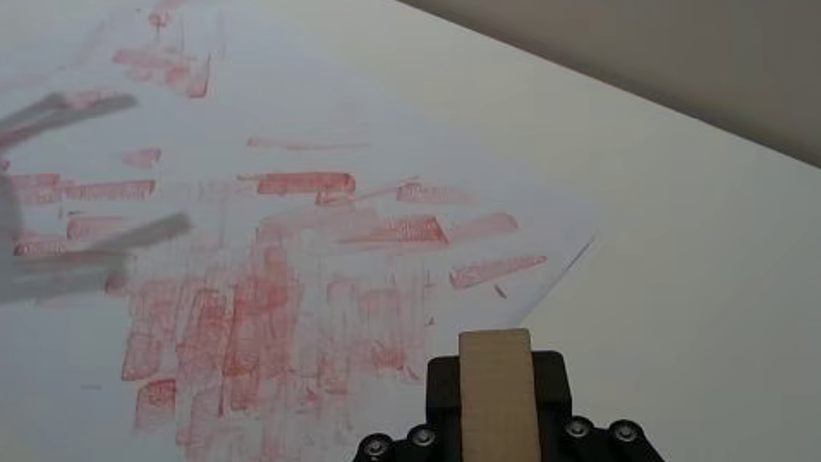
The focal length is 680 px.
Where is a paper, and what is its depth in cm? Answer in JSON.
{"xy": [206, 261], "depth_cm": 26.7}
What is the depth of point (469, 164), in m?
0.322
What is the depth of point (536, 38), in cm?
39.5
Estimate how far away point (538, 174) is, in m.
0.323
